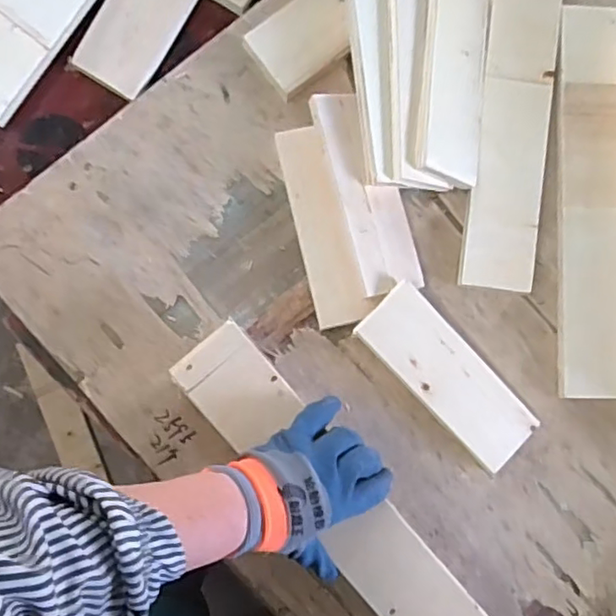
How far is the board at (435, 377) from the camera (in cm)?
59.2
